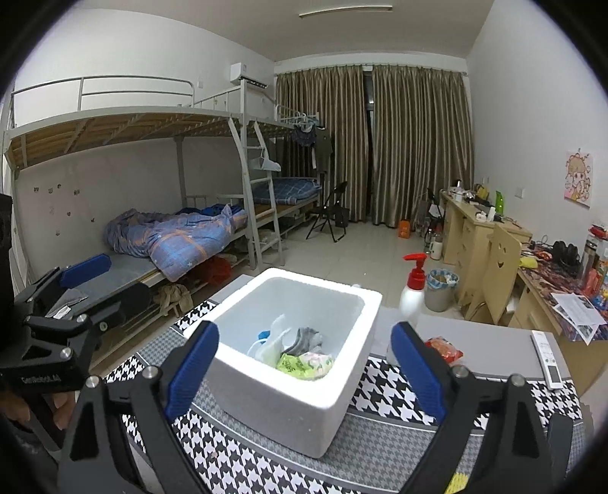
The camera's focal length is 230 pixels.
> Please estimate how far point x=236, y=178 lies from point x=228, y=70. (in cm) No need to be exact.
Approximately 175 centimeters.
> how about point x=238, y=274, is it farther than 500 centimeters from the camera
No.
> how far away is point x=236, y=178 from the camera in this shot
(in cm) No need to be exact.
Approximately 321 centimeters.
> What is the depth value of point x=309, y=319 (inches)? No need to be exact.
Approximately 13 inches.
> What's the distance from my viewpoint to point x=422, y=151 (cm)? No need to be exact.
Approximately 300 centimeters.
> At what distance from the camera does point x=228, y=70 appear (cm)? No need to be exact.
Approximately 244 centimeters.
